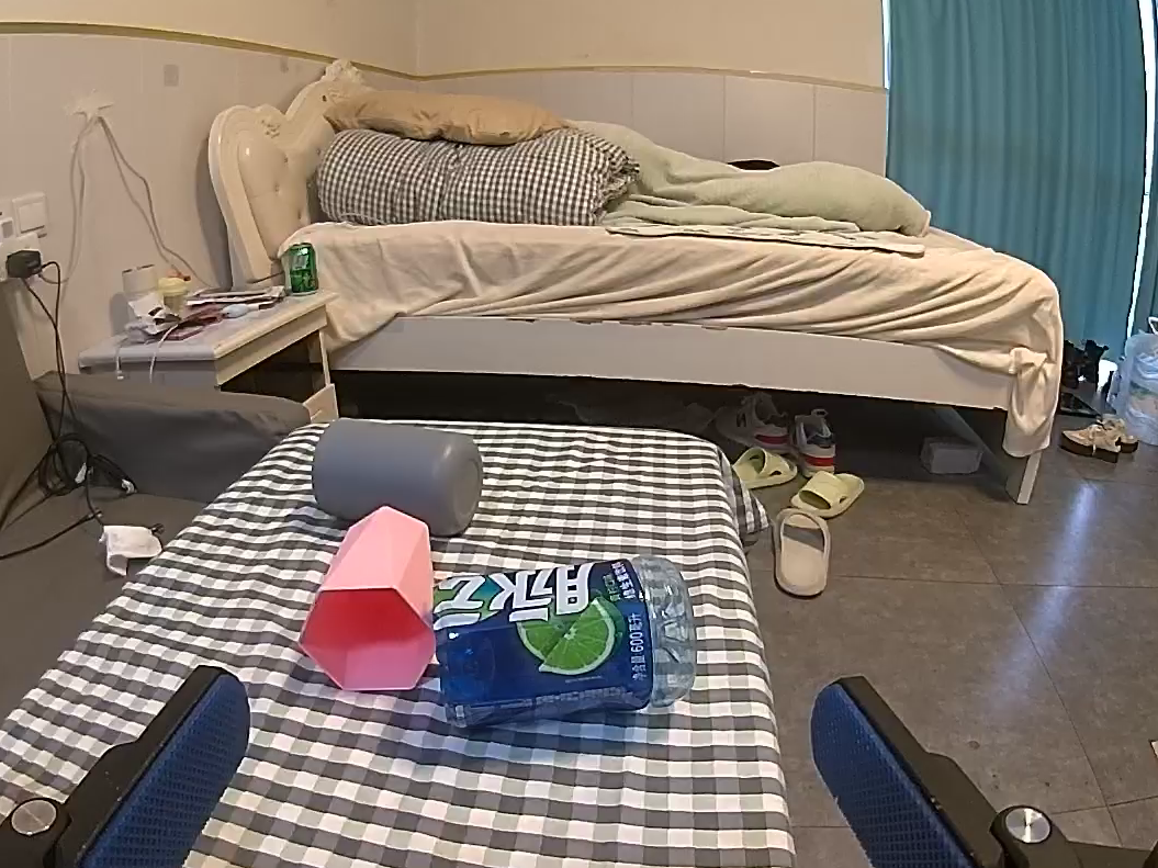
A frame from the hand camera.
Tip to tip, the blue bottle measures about 0.108 m.
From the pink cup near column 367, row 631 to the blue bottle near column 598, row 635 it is 0.111 m.
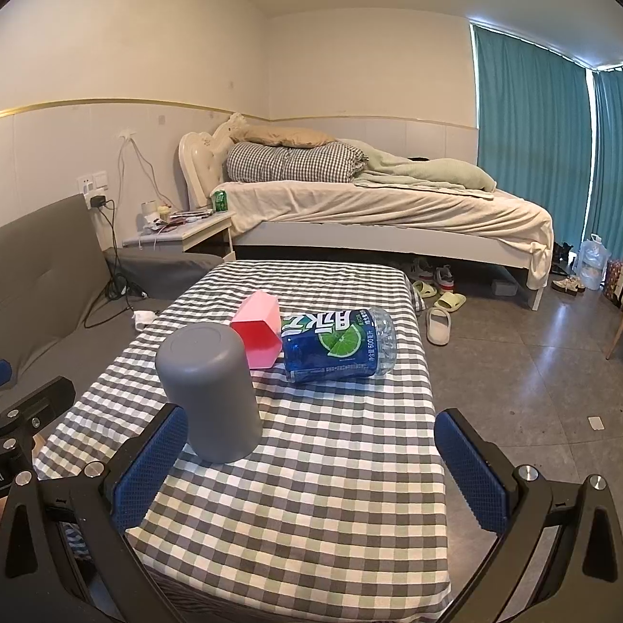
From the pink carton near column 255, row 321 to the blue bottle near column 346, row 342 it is 0.097 m.
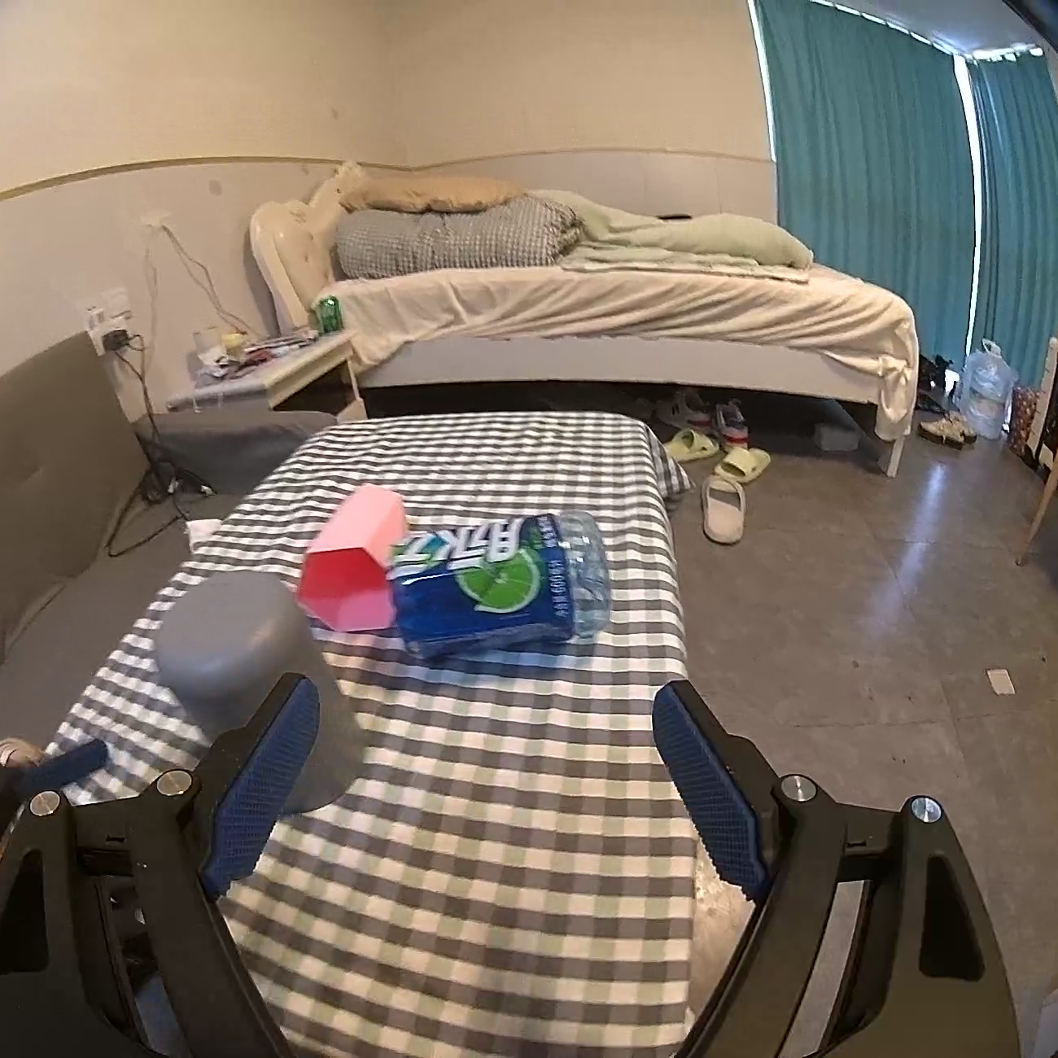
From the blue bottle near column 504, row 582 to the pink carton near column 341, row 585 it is 0.105 m.
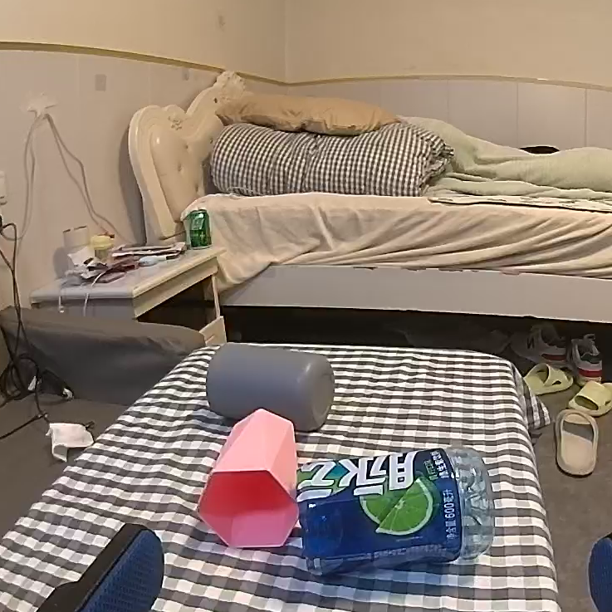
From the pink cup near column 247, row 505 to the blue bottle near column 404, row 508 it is 0.103 m.
